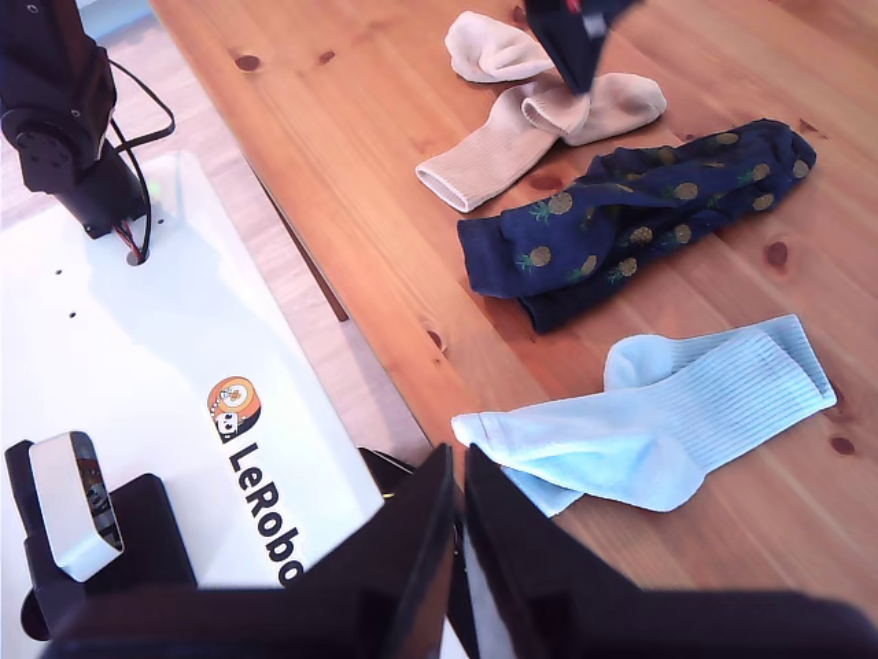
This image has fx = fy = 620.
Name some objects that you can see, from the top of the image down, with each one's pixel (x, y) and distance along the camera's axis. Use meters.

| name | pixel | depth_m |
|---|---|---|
| beige sock | [482, 48] | 0.589 |
| beige sock | [526, 120] | 0.548 |
| light blue sock | [635, 360] | 0.418 |
| light blue sock | [652, 446] | 0.378 |
| white camera | [80, 522] | 0.301 |

